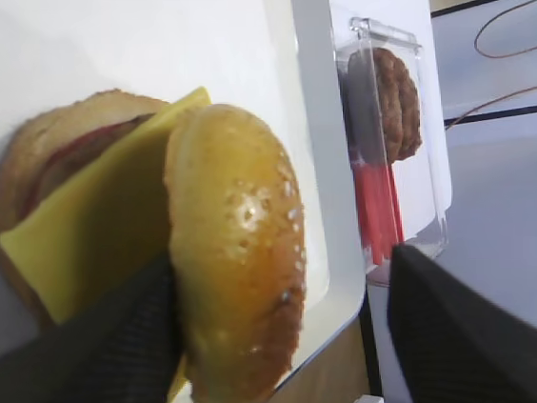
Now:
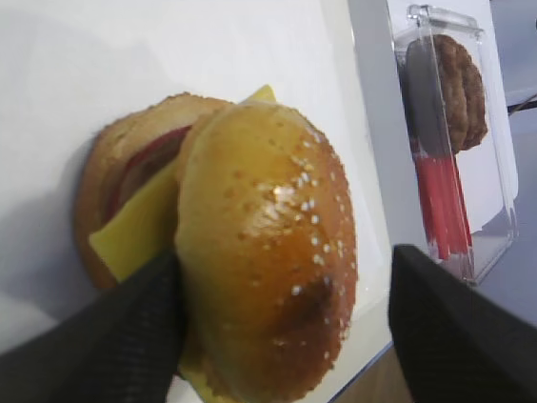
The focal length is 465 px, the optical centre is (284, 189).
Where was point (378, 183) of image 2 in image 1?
[317, 189]
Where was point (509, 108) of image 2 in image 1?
[447, 121]
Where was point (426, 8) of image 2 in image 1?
[367, 21]
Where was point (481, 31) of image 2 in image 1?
[419, 47]
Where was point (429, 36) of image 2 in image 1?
[369, 49]
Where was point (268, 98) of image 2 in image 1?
[205, 100]
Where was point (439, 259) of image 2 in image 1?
[374, 265]
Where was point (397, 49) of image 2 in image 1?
[339, 59]
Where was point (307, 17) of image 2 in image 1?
[250, 21]
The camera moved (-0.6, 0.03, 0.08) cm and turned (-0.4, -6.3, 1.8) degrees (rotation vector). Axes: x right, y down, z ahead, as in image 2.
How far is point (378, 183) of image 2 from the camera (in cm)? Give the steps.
Match in image 1: (317, 189)
Lens distortion: small
Without the rotation = (317, 189) rotated by (0.4, 6.3, -1.8) degrees = (369, 184)
Shift in x = 369 − 378 = -9 px, too small to triangulate
Depth ≈ 33.1 cm
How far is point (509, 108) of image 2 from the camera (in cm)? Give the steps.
Match in image 1: (447, 121)
Lens distortion: small
Without the rotation = (447, 121) rotated by (0.4, 6.3, -1.8) degrees = (505, 108)
Shift in x = 505 − 509 = -4 px, too small to triangulate
Depth ≈ 100.5 cm
